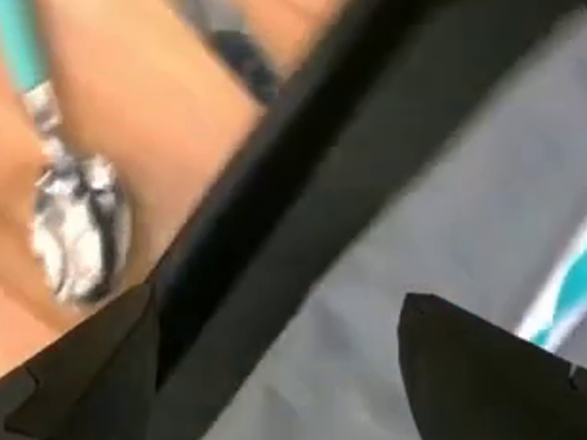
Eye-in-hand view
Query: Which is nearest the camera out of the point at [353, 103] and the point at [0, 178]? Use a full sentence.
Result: In the comparison between the point at [353, 103] and the point at [0, 178], the closer to the camera is the point at [353, 103].
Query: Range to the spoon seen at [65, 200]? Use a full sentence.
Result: From the viewpoint of this photo, the spoon seen at [65, 200] is 233 millimeters away.
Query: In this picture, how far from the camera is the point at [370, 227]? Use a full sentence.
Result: The depth at the point at [370, 227] is 225 millimeters.
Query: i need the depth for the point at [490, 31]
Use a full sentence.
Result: In this image, the depth of the point at [490, 31] is roughly 223 millimeters.
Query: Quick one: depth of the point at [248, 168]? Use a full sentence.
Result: The range from the camera to the point at [248, 168] is 201 millimeters.
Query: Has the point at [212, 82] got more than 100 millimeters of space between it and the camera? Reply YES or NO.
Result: YES.
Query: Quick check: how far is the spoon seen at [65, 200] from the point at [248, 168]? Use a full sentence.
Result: The spoon seen at [65, 200] and the point at [248, 168] sit about 81 millimeters from each other.
